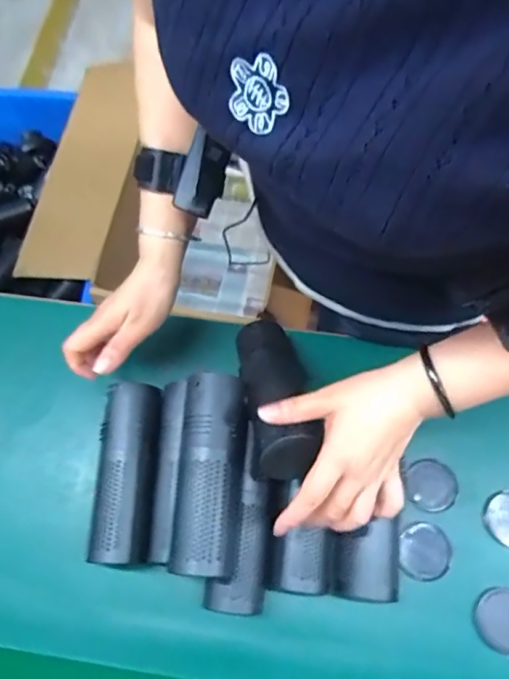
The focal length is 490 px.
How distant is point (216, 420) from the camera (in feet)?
1.37

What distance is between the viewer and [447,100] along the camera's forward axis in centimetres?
18.2

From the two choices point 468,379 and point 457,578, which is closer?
point 468,379

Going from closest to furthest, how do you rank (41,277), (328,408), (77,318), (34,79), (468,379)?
(468,379) < (328,408) < (77,318) < (41,277) < (34,79)

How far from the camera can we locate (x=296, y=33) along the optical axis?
0.684 ft

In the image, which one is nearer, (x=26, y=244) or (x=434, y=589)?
(x=434, y=589)

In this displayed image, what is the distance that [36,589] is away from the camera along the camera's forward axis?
47.0 cm

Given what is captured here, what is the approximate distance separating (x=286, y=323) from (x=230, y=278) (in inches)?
14.92

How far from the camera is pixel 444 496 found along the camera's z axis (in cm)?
48.6

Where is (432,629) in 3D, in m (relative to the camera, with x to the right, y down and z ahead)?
(0.163, 0.264, 0.447)

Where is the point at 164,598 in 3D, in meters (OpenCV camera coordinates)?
(-0.087, 0.251, 0.475)

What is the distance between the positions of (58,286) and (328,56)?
37.49 inches

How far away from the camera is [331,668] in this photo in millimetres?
445

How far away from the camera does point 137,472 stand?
1.487 feet

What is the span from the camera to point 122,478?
448mm

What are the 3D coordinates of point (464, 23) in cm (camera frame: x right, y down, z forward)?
(7.3, -11.0, 17.0)

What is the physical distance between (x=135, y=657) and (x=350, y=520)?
24.9 cm

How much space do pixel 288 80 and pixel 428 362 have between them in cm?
22.8

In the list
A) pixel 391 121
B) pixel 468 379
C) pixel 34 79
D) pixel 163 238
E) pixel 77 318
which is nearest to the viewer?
pixel 391 121

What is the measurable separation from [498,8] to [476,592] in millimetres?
466

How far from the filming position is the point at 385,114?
20.2cm

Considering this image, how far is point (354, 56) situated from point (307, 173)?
0.06 metres

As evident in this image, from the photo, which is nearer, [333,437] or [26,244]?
[333,437]
